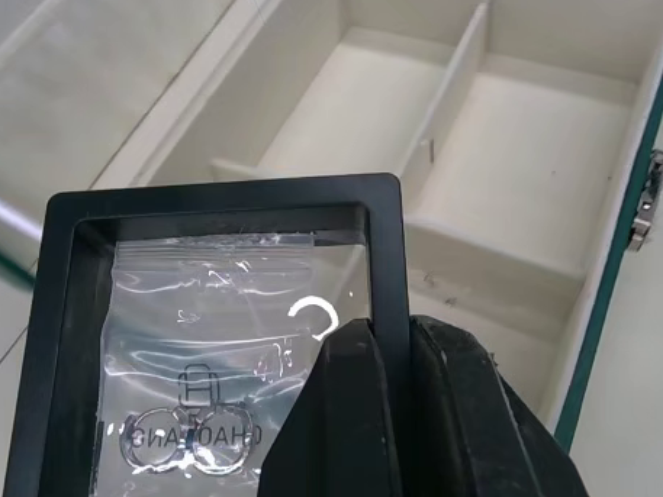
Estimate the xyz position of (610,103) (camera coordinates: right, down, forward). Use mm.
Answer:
(135, -70, 279)

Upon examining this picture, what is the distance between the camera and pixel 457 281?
22.3 cm

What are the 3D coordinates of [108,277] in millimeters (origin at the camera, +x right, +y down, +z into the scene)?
(-44, 6, 113)

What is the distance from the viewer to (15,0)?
19.5 cm

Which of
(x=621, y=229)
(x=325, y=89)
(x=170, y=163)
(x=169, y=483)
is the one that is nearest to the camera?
(x=169, y=483)

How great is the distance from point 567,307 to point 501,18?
0.152 metres

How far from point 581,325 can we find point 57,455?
0.139 m

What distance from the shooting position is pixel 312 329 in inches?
4.22

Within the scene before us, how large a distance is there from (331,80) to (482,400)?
0.256 metres

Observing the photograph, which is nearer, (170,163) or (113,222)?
(113,222)

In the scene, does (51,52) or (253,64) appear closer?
(51,52)

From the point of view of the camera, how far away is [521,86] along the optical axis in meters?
0.288

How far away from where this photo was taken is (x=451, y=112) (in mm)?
272

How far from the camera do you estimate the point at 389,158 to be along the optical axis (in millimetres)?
269

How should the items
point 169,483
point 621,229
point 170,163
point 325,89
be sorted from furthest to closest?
point 325,89 → point 170,163 → point 621,229 → point 169,483

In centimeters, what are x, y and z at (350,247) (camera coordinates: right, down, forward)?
(0.4, 0.0, 11.3)

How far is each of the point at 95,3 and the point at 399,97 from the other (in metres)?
0.142

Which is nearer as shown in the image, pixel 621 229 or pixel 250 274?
pixel 250 274

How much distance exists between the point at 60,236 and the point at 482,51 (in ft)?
0.783

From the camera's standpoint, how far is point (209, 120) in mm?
241

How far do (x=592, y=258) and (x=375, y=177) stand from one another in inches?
4.33

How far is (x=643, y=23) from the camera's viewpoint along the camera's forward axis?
249mm

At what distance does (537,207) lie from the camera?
252mm
